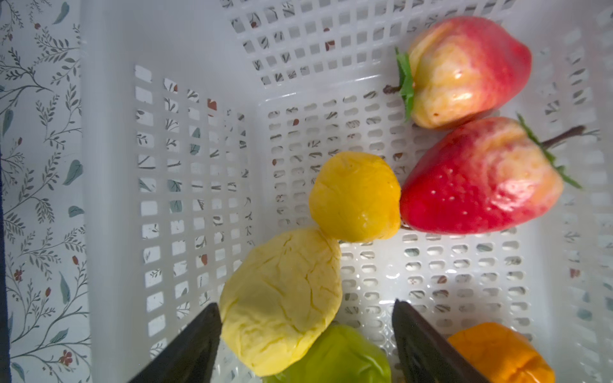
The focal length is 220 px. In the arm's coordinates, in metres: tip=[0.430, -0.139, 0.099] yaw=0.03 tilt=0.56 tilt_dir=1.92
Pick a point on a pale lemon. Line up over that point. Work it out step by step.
Pale lemon: at (282, 298)
Where the gripper would land: (309, 304)
Error right in the picture ≈ -0.013 m
Error up in the picture ≈ 0.002 m
Picture right, in the arm's axes = (cos(yaw), sin(yaw)) = (cos(0.03), sin(0.03)) = (1.000, 0.030)
Picture up, in the arm's axes = (-sin(yaw), cos(yaw)) = (-0.030, 1.000)
Move = error right × picture right + error up × picture up = -0.013 × (1.000, 0.030) + 0.002 × (-0.030, 1.000) = (-0.013, 0.002) m
New position = tip + move = (0.430, -0.139) + (-0.013, 0.002) = (0.417, -0.137) m
Distance to move = √((-0.013)² + 0.002²) = 0.013 m
Lined up to begin with (within 0.02 m)? 0.013 < 0.02, so yes
